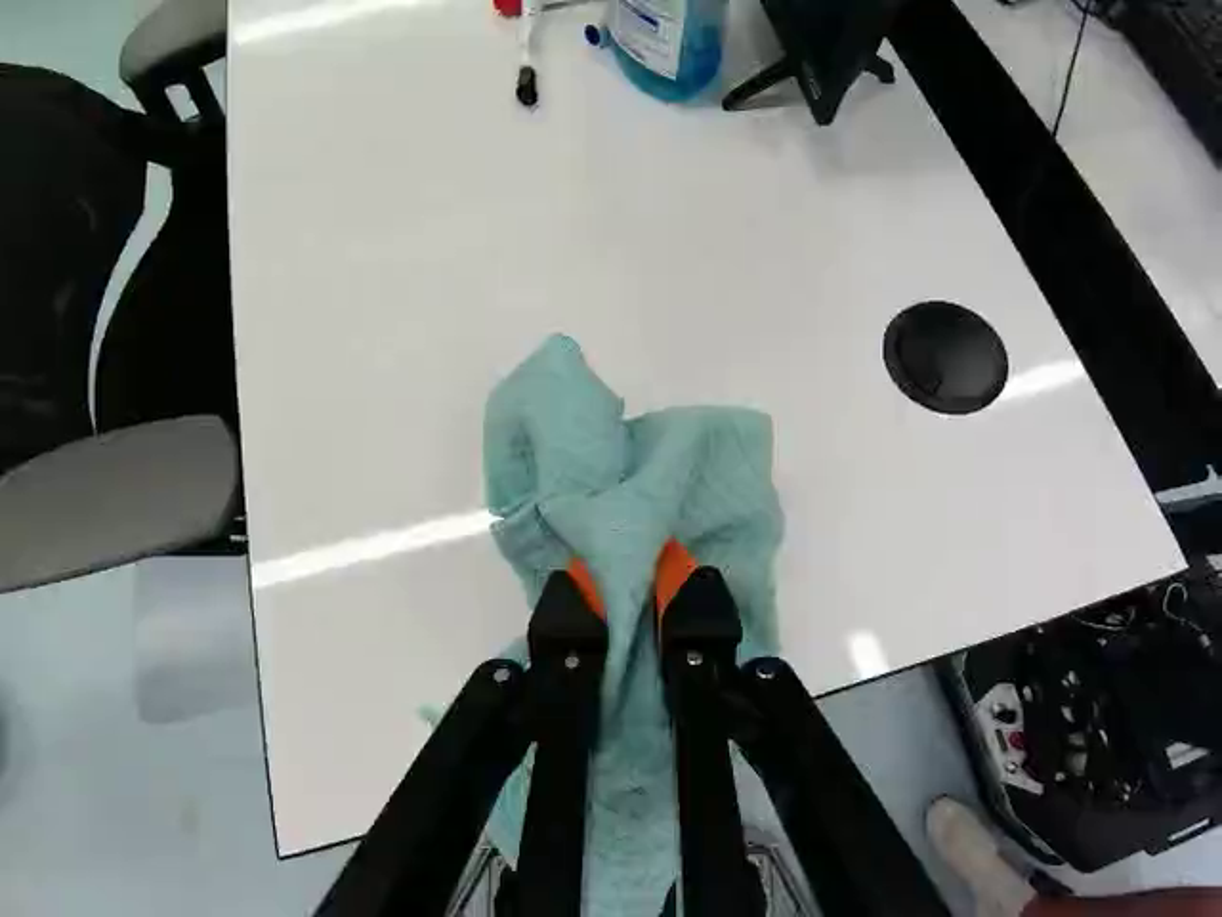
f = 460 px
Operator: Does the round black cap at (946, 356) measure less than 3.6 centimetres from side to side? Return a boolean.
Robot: False
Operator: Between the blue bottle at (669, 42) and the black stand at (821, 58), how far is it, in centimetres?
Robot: 11.6 centimetres
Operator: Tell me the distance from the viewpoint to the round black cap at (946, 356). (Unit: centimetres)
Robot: 32.7 centimetres
